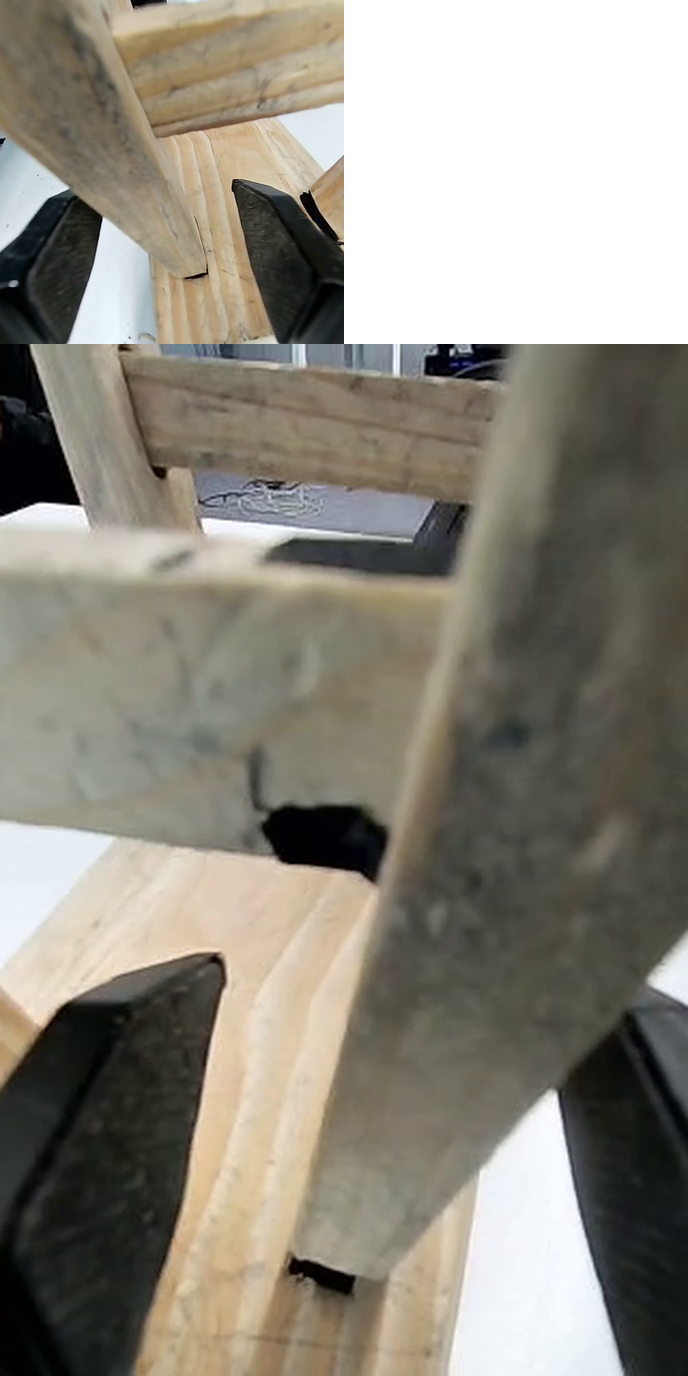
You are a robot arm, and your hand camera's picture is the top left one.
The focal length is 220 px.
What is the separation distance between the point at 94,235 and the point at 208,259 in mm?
69

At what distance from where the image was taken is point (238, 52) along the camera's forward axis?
4.7cm

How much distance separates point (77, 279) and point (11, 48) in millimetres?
61

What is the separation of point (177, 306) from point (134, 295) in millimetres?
37

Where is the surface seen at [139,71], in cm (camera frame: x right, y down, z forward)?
(-0.7, -2.2, 4.9)

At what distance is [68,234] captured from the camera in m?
0.061

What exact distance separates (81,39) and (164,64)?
0.017m

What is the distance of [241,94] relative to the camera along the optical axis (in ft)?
0.173

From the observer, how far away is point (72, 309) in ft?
0.203

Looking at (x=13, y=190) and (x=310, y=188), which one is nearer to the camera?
(x=310, y=188)

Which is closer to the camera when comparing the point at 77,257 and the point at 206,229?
the point at 77,257

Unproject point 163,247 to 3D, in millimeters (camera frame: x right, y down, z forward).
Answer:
(-3, 29, 81)

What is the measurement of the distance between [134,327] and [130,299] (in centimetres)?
1.5

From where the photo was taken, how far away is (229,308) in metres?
0.099

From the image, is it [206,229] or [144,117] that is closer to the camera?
[144,117]

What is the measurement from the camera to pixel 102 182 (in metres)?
0.054

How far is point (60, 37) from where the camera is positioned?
0.125 feet

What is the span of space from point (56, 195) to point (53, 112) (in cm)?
3.4

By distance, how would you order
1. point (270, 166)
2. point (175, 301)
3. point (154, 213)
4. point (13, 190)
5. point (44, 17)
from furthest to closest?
point (13, 190) > point (270, 166) > point (175, 301) > point (154, 213) > point (44, 17)

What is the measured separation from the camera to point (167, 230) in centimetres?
7.3

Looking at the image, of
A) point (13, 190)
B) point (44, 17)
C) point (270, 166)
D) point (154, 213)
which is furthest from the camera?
point (13, 190)

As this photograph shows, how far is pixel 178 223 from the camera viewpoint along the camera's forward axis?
2.84 inches

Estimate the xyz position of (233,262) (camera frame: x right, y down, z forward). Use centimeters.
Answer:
(3.2, 4.7, 11.2)
